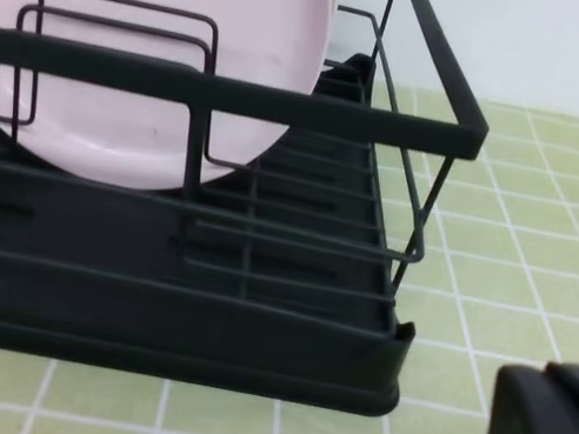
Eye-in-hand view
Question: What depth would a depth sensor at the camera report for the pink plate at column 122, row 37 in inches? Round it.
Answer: 14 inches

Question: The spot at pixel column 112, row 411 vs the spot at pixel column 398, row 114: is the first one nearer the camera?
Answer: no

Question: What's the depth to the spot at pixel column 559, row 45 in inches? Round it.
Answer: 23 inches

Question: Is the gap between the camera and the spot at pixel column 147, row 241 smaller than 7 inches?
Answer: no

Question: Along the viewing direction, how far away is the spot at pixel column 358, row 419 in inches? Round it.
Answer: 12 inches

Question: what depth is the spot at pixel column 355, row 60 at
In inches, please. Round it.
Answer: 21 inches

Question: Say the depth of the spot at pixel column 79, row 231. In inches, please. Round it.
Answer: 14 inches

